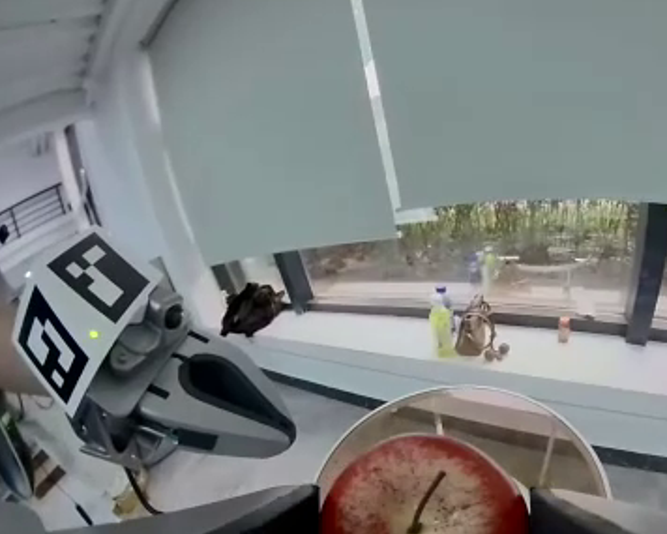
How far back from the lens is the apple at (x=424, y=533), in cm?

Approx. 5.2 centimeters

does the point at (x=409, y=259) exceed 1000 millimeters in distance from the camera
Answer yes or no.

Yes

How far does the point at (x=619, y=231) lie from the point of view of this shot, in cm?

Approx. 70.5 centimeters

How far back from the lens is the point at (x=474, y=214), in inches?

Approx. 42.6 inches

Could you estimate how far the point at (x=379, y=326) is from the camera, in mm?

Approx. 1341 millimeters

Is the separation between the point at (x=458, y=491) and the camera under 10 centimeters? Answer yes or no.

Yes

